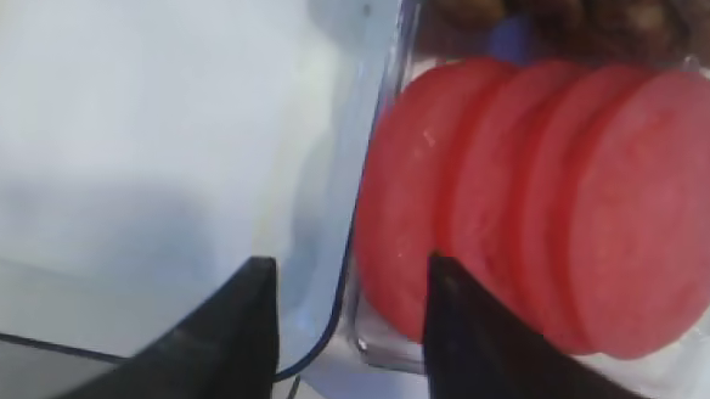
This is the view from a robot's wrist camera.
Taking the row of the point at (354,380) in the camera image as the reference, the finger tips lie above it.
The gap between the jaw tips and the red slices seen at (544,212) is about 6.1 cm.
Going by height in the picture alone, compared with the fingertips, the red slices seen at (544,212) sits higher.
